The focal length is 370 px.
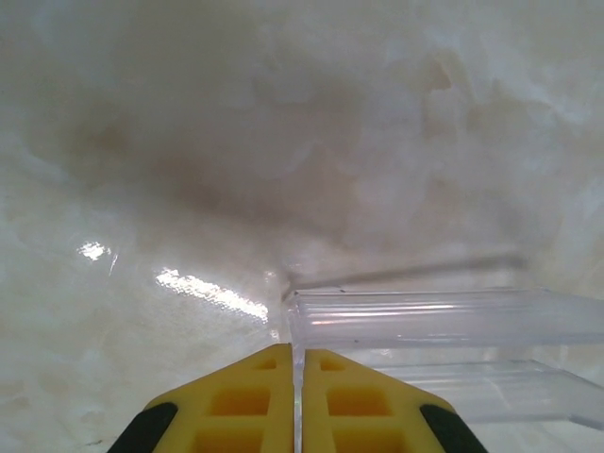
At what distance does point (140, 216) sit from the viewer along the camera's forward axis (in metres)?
0.126

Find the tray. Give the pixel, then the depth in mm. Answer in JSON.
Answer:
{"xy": [444, 321], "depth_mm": 160}

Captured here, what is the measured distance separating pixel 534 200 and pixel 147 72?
0.150 metres

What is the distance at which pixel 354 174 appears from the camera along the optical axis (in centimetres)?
13.4

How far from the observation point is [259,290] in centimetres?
14.1

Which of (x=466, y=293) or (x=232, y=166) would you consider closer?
(x=232, y=166)

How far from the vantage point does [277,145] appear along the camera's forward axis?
12.7 cm

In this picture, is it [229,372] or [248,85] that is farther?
[248,85]

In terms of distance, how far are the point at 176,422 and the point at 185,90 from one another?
9.6cm

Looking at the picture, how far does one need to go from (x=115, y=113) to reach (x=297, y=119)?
0.058 m

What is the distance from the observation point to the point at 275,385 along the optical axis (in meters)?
0.072

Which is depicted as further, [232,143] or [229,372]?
[232,143]

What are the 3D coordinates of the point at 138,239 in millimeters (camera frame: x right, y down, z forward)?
(-55, 3, 128)

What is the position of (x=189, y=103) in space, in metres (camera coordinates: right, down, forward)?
(-0.034, -0.041, 0.119)

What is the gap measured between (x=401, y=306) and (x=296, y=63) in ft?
0.332

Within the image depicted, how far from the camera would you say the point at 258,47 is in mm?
117

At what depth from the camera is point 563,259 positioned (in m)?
0.158

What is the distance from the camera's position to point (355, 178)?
0.134 m
